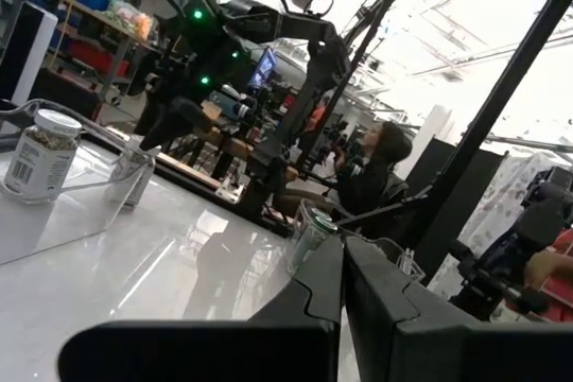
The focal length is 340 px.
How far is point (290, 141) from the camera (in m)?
0.745
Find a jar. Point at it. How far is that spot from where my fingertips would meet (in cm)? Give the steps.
Where the fingertips would meet: pixel (345, 254), depth ≈ 11.0 cm
Jar: pixel (46, 150), depth ≈ 40.6 cm
Forward = object depth − fingertip depth = 40.6 − 11.0 = 29.6 cm
Right of the fingertips ≈ -33.0 cm
Down from the fingertips ≈ -7.2 cm
Straight-line distance = √(forward² + right² + down²) = √(29.6² + (-33.0)² + (-7.2)²) = 44.9 cm
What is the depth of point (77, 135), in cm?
43.5
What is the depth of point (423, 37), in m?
4.307
